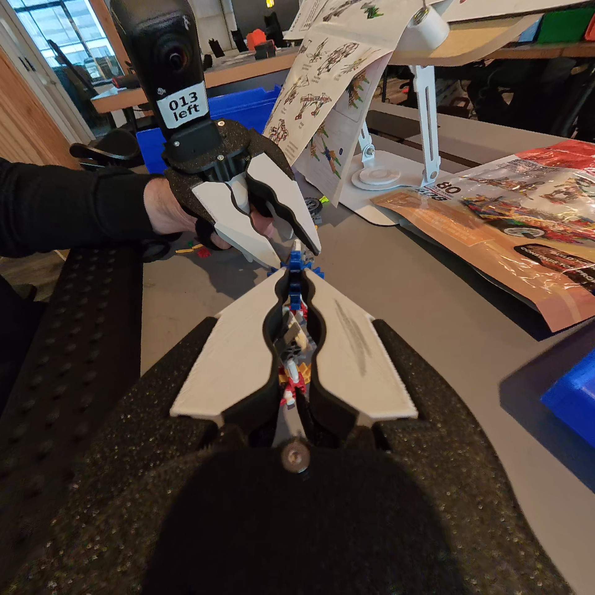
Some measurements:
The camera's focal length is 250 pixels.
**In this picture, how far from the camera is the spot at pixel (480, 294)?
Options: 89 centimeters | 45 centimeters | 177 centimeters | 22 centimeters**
22 centimeters

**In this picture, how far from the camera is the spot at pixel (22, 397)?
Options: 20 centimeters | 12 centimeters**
20 centimeters

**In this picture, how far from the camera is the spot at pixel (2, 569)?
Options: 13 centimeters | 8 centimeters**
13 centimeters

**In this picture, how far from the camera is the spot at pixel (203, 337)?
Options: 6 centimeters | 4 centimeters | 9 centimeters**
9 centimeters

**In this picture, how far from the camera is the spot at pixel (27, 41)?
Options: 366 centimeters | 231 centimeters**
366 centimeters

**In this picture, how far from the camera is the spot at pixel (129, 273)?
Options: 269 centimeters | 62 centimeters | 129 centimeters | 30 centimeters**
30 centimeters

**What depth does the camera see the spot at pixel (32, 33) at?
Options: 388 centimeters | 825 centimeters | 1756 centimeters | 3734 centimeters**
388 centimeters

